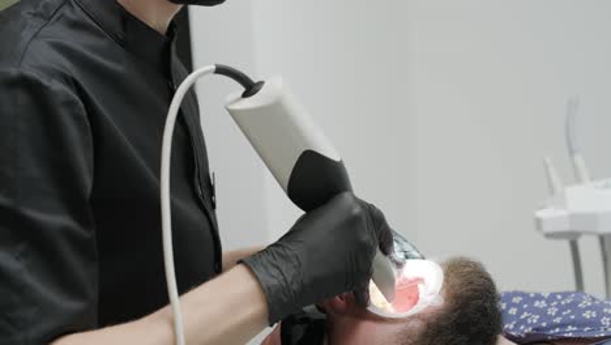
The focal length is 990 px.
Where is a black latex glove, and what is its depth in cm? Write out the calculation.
Location: (321, 255)
Edge pixels: (265, 293), (383, 214)
Size in the image = √((383 - 265)² + (293 - 214)²) = 142 px
True size ≈ 14.8 cm
Distance = focal length × true size / size in the image = 990 × 14.8 / 142 = 103.2 cm
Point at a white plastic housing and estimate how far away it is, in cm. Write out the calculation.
Location: (289, 143)
Edge pixels: (239, 93), (393, 297)
Size in the image = √((393 - 239)² + (297 - 93)²) = 256 px
True size ≈ 26.5 cm
Distance = focal length × true size / size in the image = 990 × 26.5 / 256 = 102.5 cm
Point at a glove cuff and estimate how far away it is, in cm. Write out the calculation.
Location: (270, 285)
Edge pixels: (257, 252), (285, 316)
Size in the image = √((285 - 257)² + (316 - 252)²) = 70 px
True size ≈ 6.9 cm
Distance = focal length × true size / size in the image = 990 × 6.9 / 70 = 97.6 cm
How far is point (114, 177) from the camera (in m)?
1.035
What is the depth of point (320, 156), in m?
1.043
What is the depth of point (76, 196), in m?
0.947
